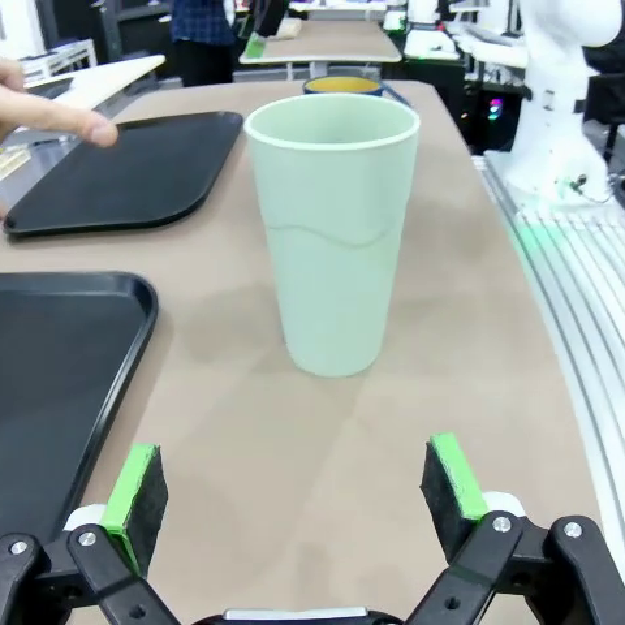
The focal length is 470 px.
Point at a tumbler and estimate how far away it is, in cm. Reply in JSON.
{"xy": [333, 231], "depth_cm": 22.3}
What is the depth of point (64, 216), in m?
0.494
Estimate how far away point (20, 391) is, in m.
0.302
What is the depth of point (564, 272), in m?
0.611
